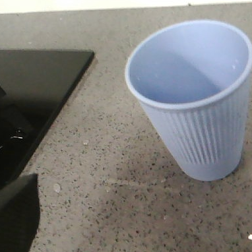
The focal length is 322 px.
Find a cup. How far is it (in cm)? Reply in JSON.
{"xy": [195, 103], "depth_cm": 17.9}
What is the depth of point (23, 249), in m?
0.088
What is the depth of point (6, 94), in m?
0.381
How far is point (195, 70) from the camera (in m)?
0.244
